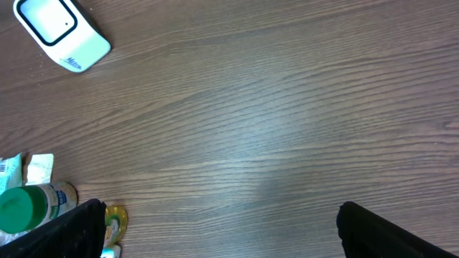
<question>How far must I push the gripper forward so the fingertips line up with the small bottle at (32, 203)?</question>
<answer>About 18.5 cm along the axis.</answer>
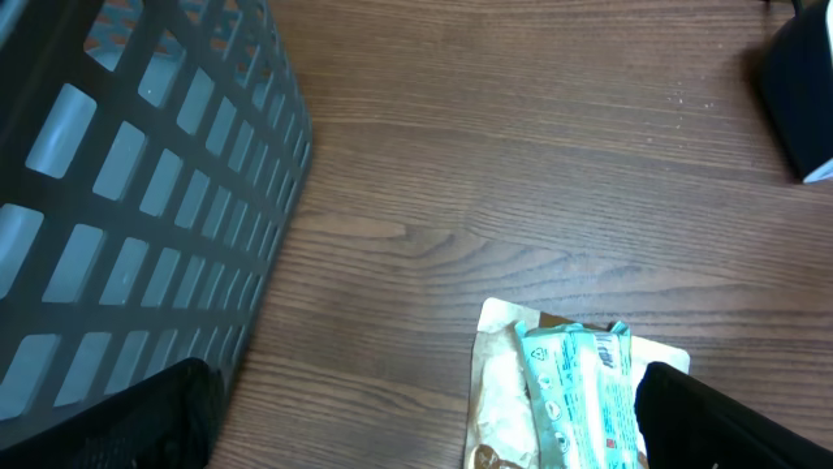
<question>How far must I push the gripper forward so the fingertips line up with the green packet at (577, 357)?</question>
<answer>About 14.9 cm along the axis.</answer>
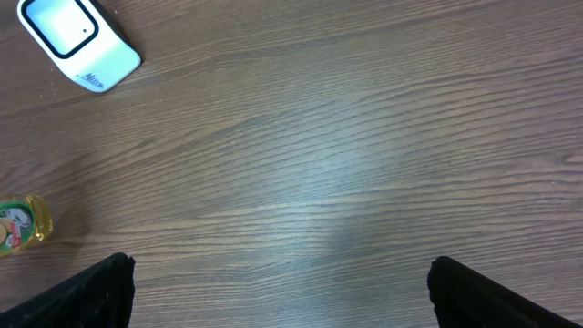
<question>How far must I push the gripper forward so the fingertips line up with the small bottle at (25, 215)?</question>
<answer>About 20.0 cm along the axis.</answer>
